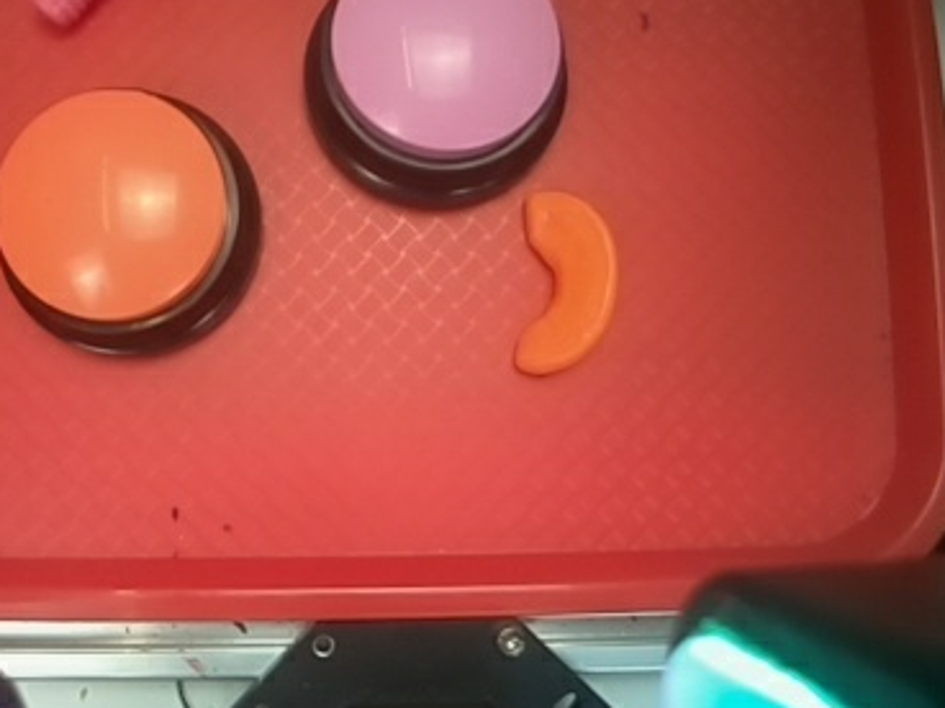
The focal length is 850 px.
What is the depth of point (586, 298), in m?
0.277
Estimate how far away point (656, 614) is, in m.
0.284
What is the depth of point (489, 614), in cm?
27.2
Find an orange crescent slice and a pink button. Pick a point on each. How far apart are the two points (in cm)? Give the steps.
Orange crescent slice: pixel (566, 283), depth ≈ 28.0 cm
Pink button: pixel (442, 60), depth ≈ 25.4 cm
Difference across the image ≈ 7.7 cm
Depth difference = 28.0 - 25.4 = 2.6 cm
Distance = sqrt(difference across the image^2 + depth difference^2) = sqrt(7.7^2 + 2.6^2) = 8.1 cm
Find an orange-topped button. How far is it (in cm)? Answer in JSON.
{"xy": [119, 216], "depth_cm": 25.2}
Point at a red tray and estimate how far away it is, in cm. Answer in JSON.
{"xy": [350, 552], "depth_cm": 28.4}
